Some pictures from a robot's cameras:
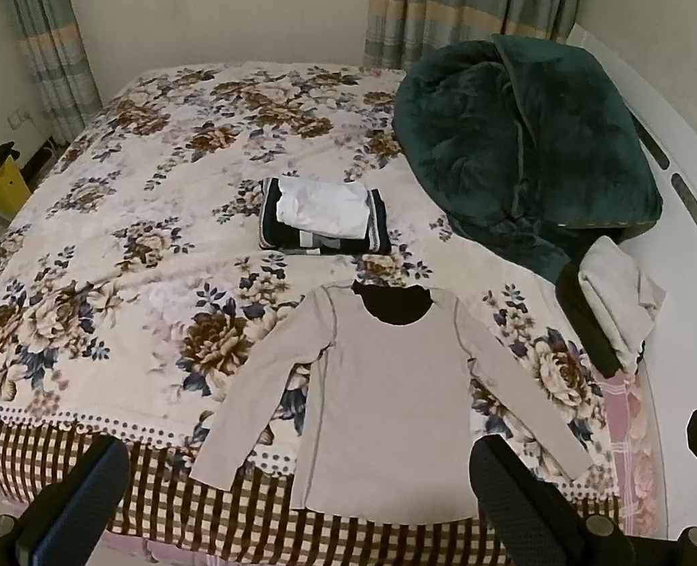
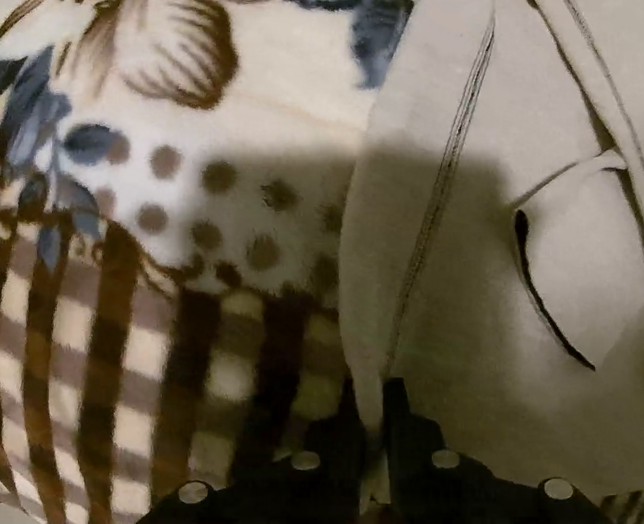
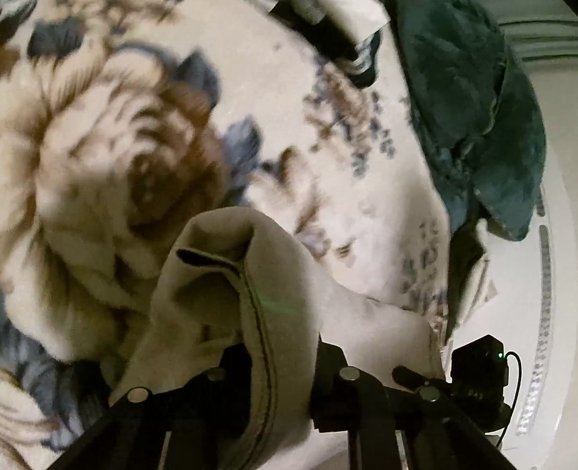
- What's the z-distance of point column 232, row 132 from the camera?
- About 167 mm.
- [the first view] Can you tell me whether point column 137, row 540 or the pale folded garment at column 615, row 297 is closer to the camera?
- Going with point column 137, row 540.
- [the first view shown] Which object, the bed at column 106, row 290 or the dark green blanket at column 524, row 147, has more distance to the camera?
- I think the dark green blanket.
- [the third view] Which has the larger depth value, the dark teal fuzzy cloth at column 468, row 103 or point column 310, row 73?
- My answer is the dark teal fuzzy cloth at column 468, row 103.
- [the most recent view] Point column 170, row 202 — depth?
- The camera is 135 mm from point column 170, row 202.
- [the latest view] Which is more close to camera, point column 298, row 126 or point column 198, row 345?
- The nearer one is point column 198, row 345.
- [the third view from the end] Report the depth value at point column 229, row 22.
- It's roughly 1488 mm from the lens.
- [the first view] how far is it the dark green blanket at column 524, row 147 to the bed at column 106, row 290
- Looks like 1040 mm.
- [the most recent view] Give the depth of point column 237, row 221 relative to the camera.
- Around 101 mm.
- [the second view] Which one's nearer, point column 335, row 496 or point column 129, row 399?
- That's point column 335, row 496.
